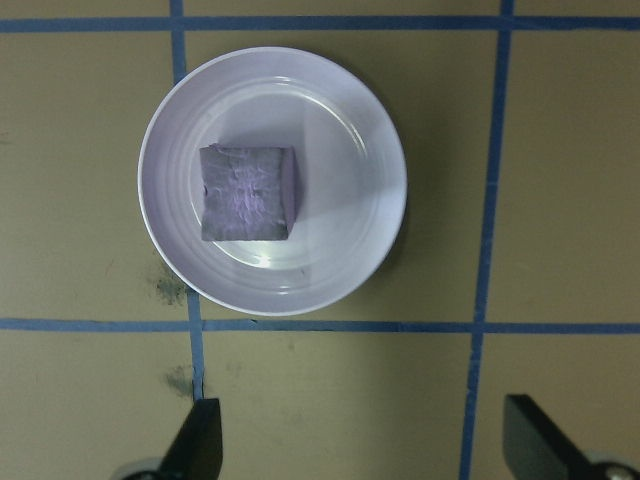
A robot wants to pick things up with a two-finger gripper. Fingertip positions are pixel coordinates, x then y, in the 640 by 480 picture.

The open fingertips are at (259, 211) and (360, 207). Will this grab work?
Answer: No

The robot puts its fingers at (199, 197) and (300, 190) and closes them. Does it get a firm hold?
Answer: Yes

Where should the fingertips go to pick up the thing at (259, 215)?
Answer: [[199, 189], [302, 188]]

